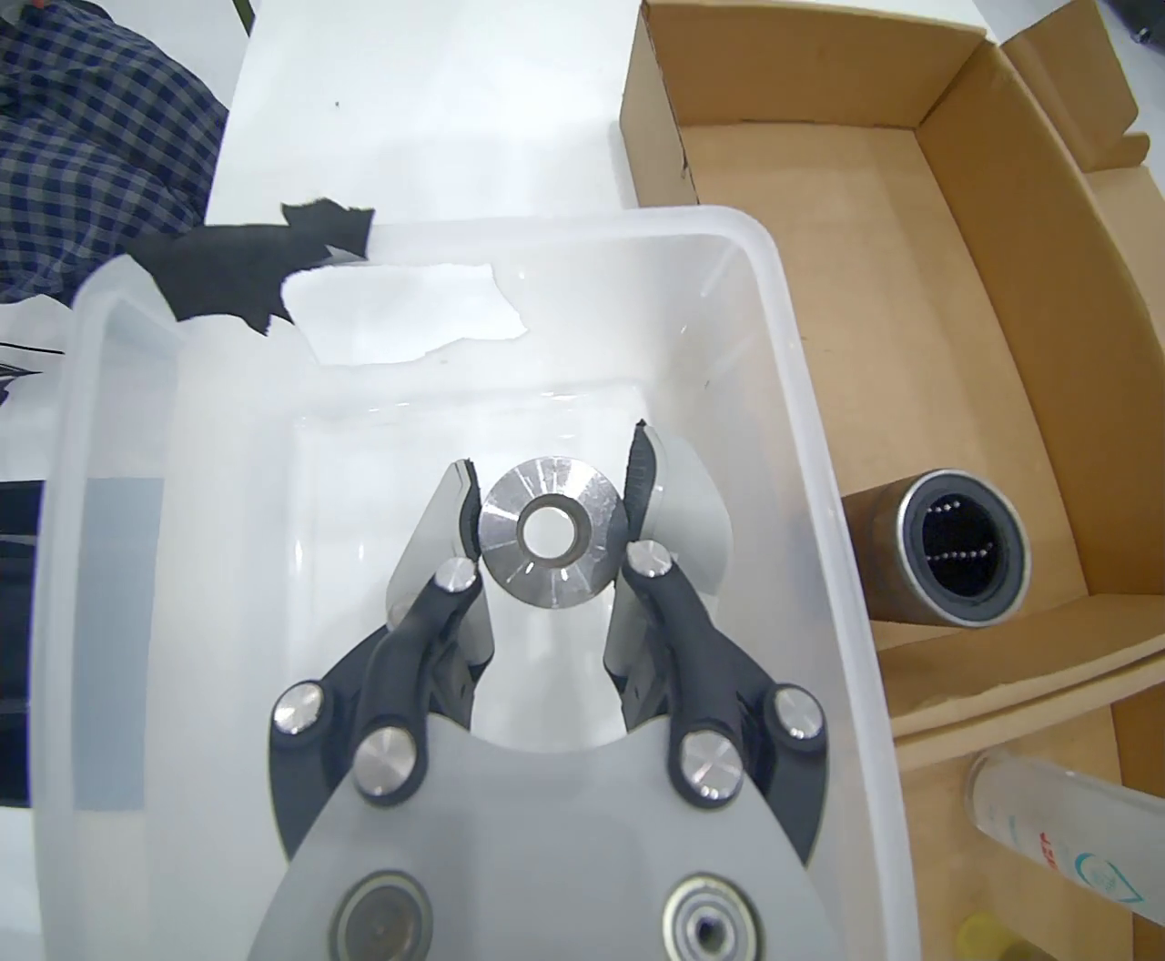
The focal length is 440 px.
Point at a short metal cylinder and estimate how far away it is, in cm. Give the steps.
Location: (940, 545)
Endpoints: (923, 473), (960, 626)
Size in the image = √((960 - 923)² + (626 - 473)²) = 157 px
Physical size ≈ 4.8 cm
Depth = focal length × physical size / size in the image = 440 × 4.8 / 157 = 13.5 cm
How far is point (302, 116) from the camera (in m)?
0.25
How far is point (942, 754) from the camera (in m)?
0.12
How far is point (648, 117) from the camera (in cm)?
20.1
